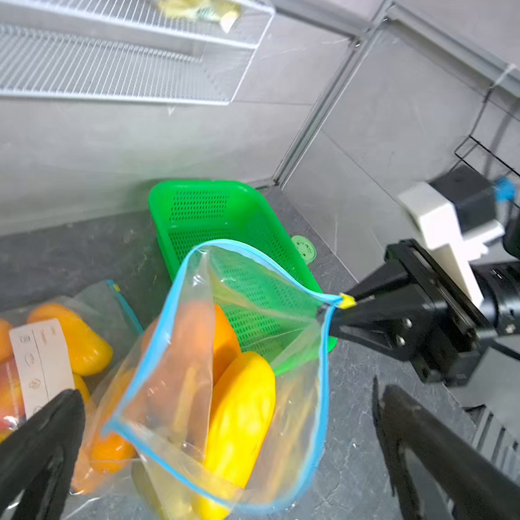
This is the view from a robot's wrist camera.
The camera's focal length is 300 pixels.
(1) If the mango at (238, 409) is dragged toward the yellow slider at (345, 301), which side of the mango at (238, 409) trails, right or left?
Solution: Left.
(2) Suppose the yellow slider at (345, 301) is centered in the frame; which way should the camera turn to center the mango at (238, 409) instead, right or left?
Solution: Left.
